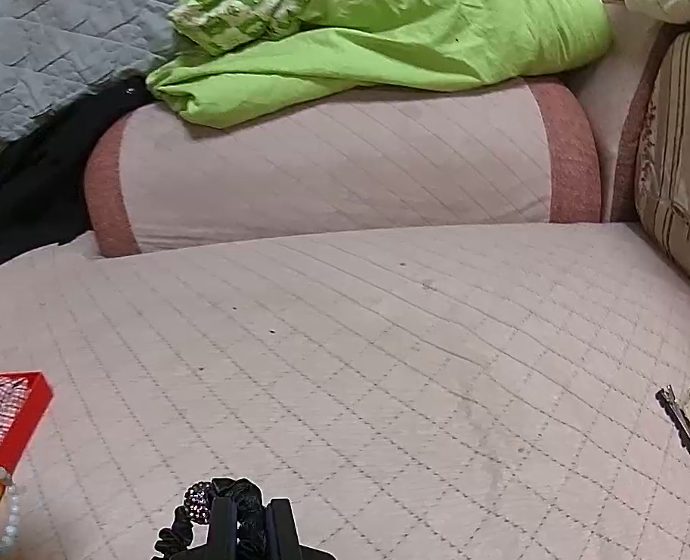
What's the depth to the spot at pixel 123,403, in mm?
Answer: 365 mm, roughly.
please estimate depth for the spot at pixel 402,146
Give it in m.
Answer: Roughly 0.619 m.
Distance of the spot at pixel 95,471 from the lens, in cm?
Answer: I'd say 29.7 cm.
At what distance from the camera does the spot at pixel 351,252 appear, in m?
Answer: Around 0.565 m.
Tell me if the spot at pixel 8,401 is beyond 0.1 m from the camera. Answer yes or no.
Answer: Yes
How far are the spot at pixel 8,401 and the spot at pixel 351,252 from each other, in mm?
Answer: Close to 410 mm.
